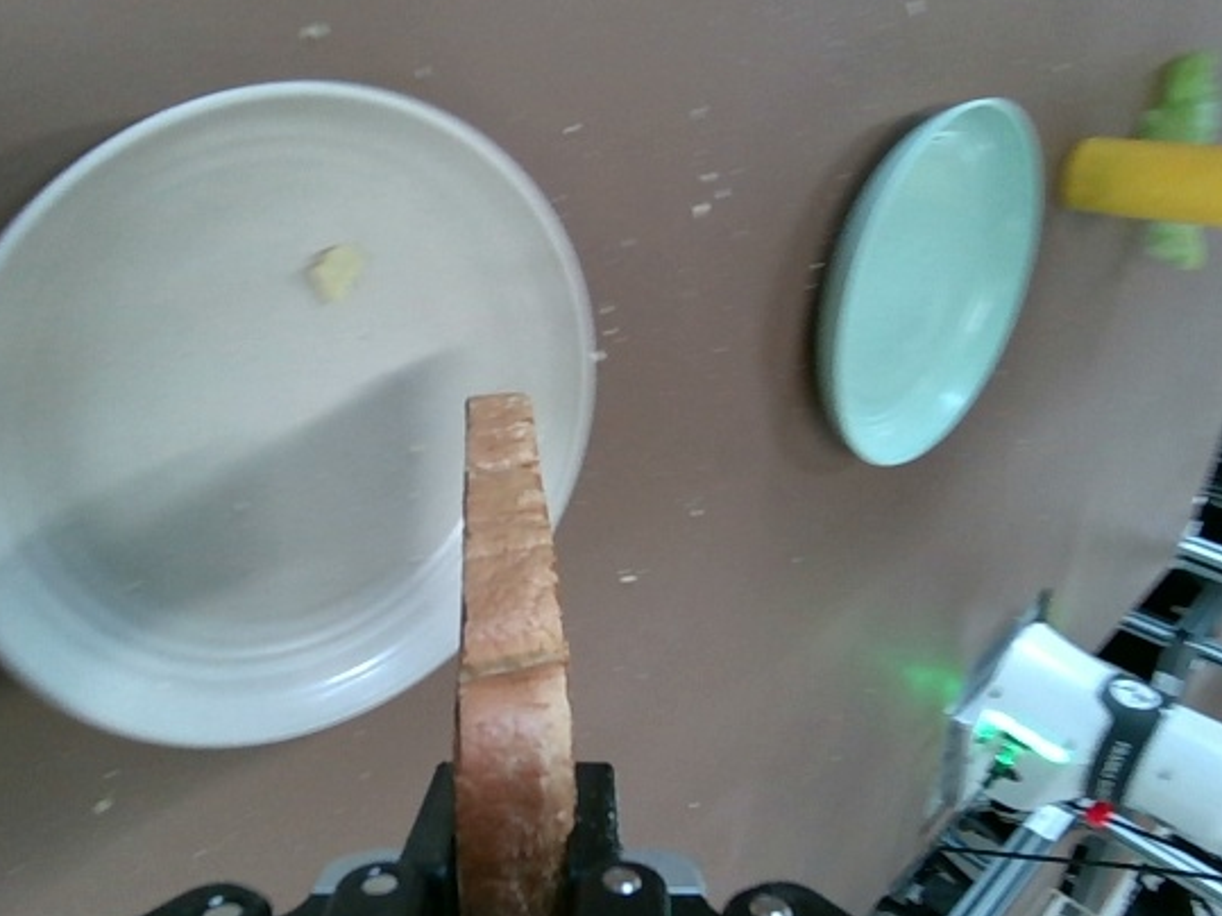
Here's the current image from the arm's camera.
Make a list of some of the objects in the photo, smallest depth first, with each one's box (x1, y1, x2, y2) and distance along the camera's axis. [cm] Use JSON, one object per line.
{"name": "pale yellow food piece", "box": [308, 245, 367, 304], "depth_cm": 26.0}
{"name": "white plate", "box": [818, 97, 1043, 465], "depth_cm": 49.9}

